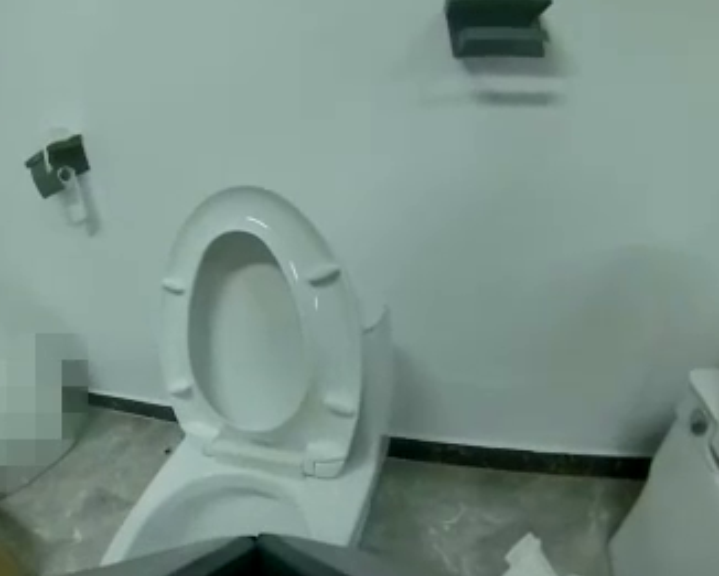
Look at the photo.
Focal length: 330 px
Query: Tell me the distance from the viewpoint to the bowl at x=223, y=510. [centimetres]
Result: 50.2 centimetres
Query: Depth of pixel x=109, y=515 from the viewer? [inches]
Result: 26.3 inches
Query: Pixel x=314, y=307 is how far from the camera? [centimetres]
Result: 44.1 centimetres
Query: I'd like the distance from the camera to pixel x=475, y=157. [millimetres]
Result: 660 millimetres
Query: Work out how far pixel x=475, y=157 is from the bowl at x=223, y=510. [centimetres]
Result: 83.7 centimetres
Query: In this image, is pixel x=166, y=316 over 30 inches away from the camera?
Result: no
